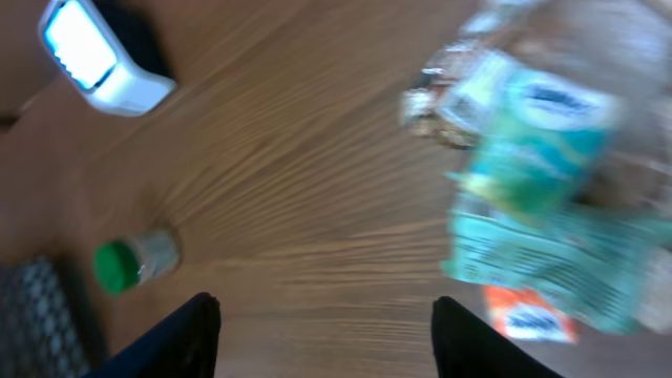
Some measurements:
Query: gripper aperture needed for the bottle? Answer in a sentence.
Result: It's about 6.3cm across.
